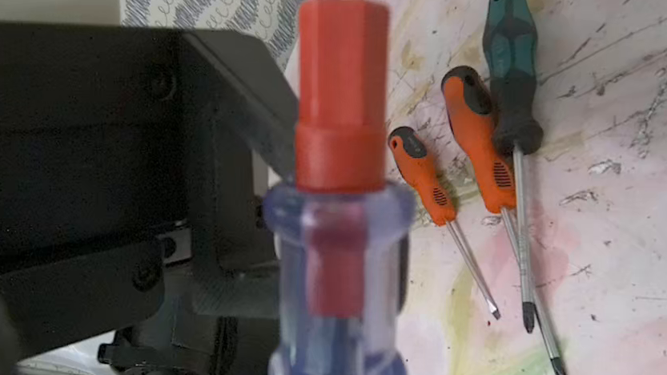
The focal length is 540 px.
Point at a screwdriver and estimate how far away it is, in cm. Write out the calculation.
Location: (414, 162)
Endpoints: (394, 129), (486, 282)
Size in the image = sqrt((486 - 394)^2 + (282 - 129)^2) = 179 px
Real size ≈ 12.8 cm
Distance = focal length * real size / size in the image = 540 * 12.8 / 179 = 38.6 cm
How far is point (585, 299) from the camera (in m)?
0.28
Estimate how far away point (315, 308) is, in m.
0.07
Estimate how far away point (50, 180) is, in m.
0.12
